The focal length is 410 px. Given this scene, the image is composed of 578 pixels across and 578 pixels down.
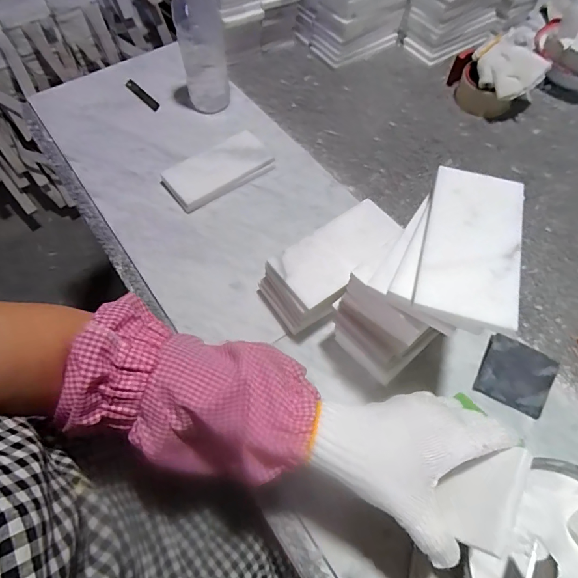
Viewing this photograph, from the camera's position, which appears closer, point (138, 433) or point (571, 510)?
point (138, 433)

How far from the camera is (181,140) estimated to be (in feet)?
2.086

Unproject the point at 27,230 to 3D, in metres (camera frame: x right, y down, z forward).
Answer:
(-1.093, -0.243, 1.693)

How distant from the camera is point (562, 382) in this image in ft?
1.496

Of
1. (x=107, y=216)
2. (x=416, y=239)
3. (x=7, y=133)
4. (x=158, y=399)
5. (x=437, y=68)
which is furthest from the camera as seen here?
(x=7, y=133)

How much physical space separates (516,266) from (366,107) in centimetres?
47.3

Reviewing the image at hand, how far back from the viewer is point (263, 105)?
2.304 feet

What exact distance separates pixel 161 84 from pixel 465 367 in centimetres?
67.5

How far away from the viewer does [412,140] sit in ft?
2.142

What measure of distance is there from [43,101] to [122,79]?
0.138 metres

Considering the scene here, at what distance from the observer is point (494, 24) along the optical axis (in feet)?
2.585

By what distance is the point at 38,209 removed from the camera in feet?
5.271

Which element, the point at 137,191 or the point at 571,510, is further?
the point at 137,191

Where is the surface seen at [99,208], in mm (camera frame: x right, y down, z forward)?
(-272, -115, 583)

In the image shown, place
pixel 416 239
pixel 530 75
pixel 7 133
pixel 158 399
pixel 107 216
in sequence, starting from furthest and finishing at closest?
1. pixel 7 133
2. pixel 530 75
3. pixel 107 216
4. pixel 416 239
5. pixel 158 399

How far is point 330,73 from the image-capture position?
0.756 metres

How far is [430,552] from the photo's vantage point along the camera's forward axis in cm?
28.2

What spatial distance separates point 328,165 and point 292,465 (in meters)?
0.470

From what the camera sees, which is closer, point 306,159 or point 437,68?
point 306,159

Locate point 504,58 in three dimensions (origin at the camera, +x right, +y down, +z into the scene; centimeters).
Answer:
(35.4, -37.9, 66.7)

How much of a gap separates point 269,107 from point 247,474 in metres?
0.605

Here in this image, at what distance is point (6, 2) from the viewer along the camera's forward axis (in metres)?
1.386

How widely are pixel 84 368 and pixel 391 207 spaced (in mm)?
455
